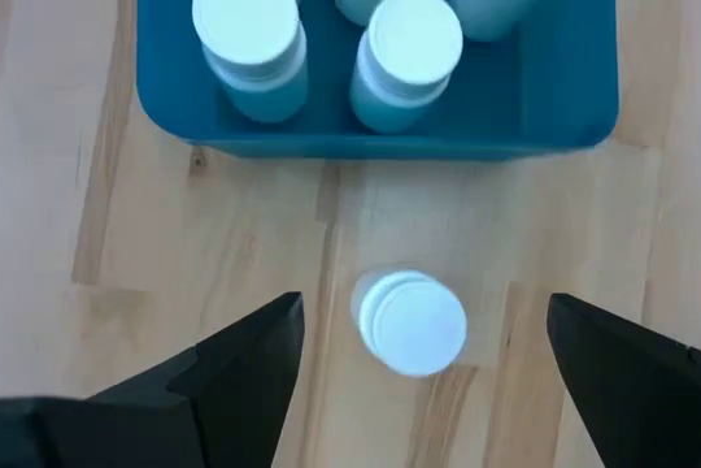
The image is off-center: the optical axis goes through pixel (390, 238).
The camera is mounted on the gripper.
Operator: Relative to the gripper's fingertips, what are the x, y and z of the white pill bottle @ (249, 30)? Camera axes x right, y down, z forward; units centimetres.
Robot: (-6.4, -9.8, 5.0)
